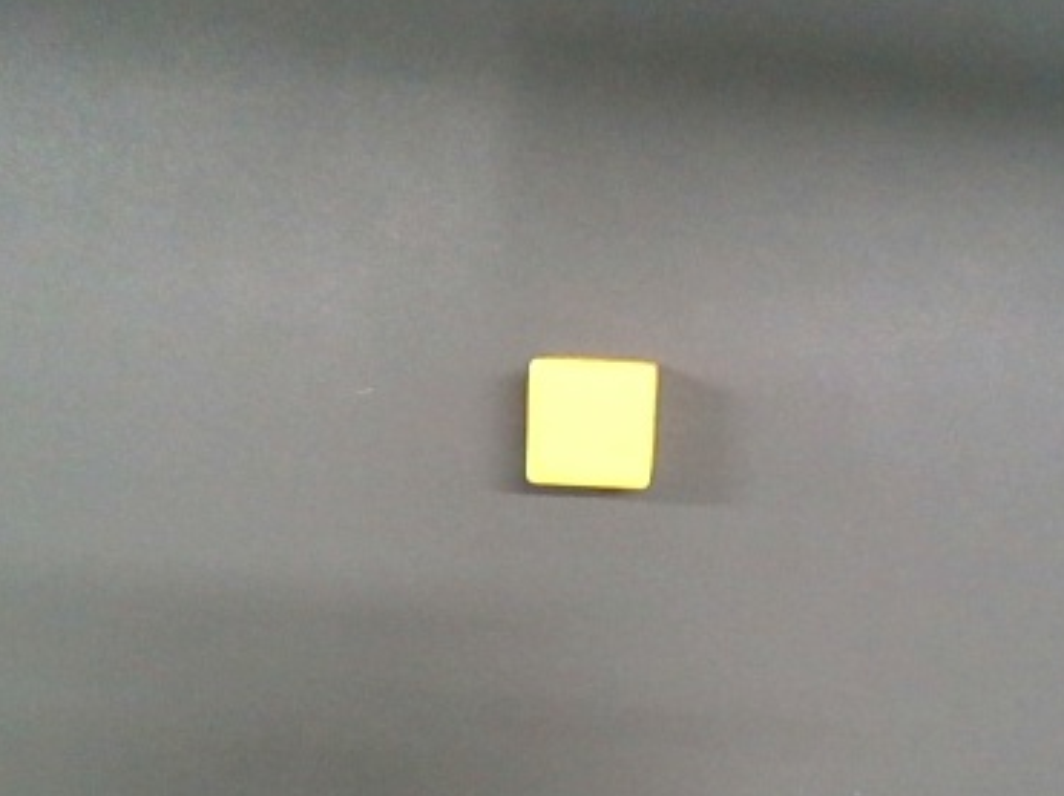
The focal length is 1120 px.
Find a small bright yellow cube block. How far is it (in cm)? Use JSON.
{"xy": [590, 441], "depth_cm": 45.3}
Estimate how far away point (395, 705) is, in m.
0.524
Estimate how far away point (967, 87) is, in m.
0.468
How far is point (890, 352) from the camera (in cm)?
48.8
